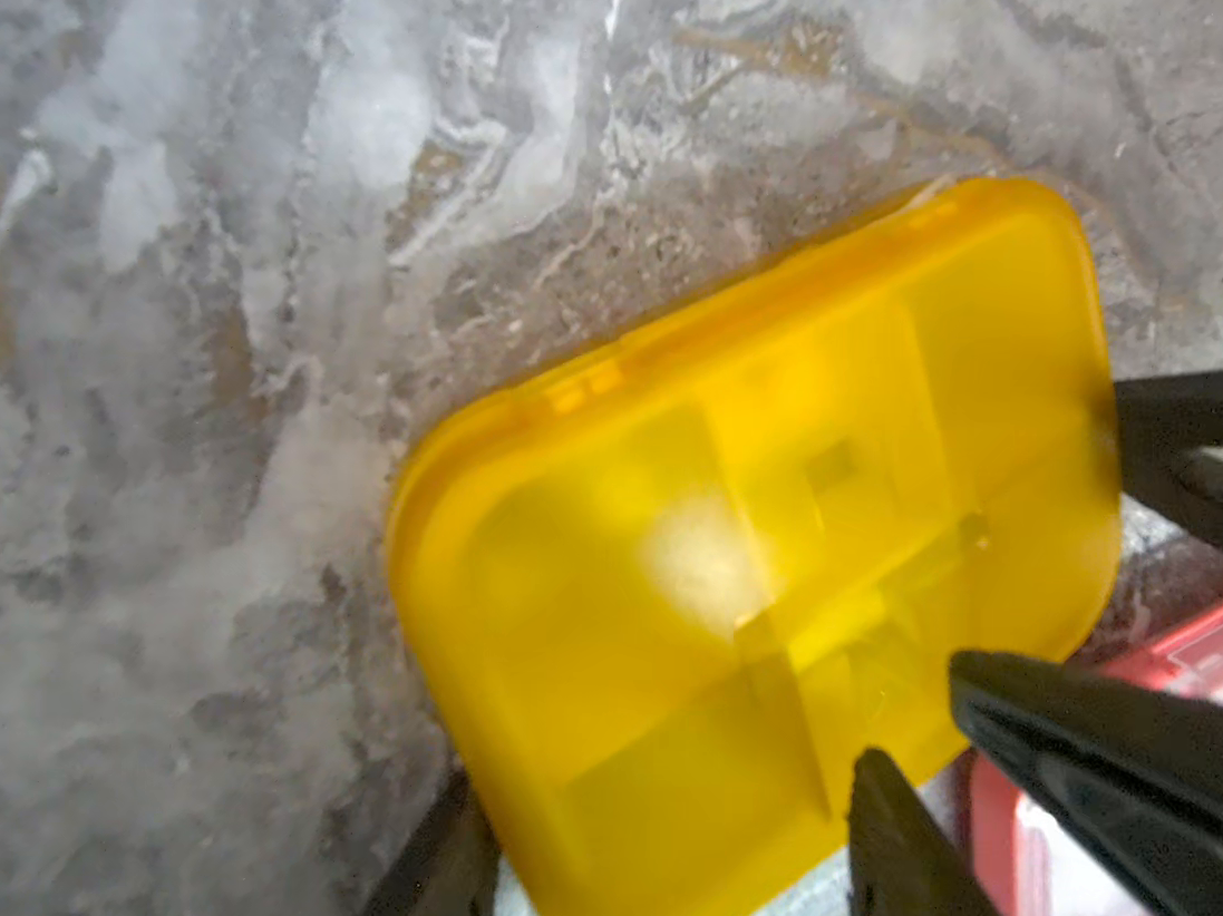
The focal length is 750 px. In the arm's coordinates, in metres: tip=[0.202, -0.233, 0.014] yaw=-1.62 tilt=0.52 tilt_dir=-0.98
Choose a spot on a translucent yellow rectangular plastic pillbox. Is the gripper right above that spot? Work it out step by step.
Translucent yellow rectangular plastic pillbox: at (718, 563)
Spot straight below the gripper: (670, 789)
Error right in the picture ≈ 0.001 m
Error up in the picture ≈ 0.032 m
Picture right, in the arm's axes = (cos(yaw), sin(yaw)) = (cos(-1.62), sin(-1.62)) = (-0.049, -0.999)
Picture up, in the arm's axes = (-sin(yaw), cos(yaw)) = (0.999, -0.049)
Move = error right · picture right + error up · picture up = 0.001 · (-0.049, -0.999) + 0.032 · (0.999, -0.049) = (0.032, -0.003) m
Target = tip + move = (0.202, -0.233) + (0.032, -0.003) = (0.234, -0.236) m
Distance to move = √(0.032² + (-0.003)²) = 0.032 m
Lined up (within 0.02 m)? 0.032 ≥ 0.02, so no
